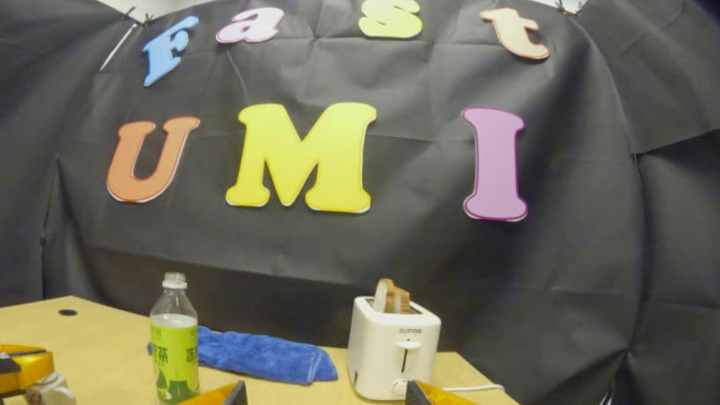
Question: Could you estimate how far the point at <558, 330> is from the camera? Reply in plain English.
Answer: Approximately 57.6 cm.

Question: How far are the point at <119, 101> and the point at <127, 215> from each other? Reply in plain English.
Answer: I get 57.0 cm.

Question: does the point at <346, 396> exceed 100 cm in distance from the camera
Reply YES or NO.
Answer: NO

Question: Depth check: which is nearer the camera, the point at <153, 53> or the point at <127, 215>? Reply in plain English.
Answer: It's the point at <127, 215>.

Question: Is the gap between the camera and the point at <119, 101> smaller than 200 cm? Reply YES or NO.
Answer: YES

Question: What's the z-distance of the point at <190, 283> from the camera? Reply in plain English.
Answer: Roughly 69.9 cm.

